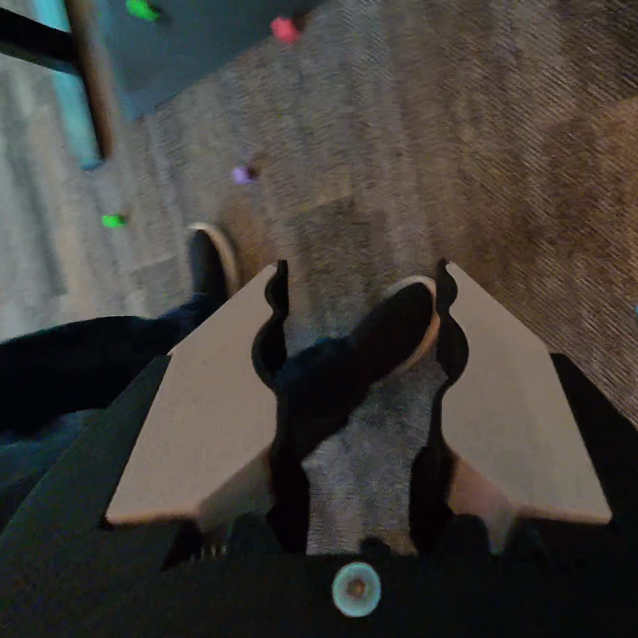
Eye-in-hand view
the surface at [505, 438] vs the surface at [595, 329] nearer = surface at [505, 438]
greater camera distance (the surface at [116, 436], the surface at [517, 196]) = surface at [517, 196]
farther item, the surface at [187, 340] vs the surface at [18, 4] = surface at [18, 4]
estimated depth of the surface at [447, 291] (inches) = 4.8
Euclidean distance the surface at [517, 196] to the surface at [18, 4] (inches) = 54.7
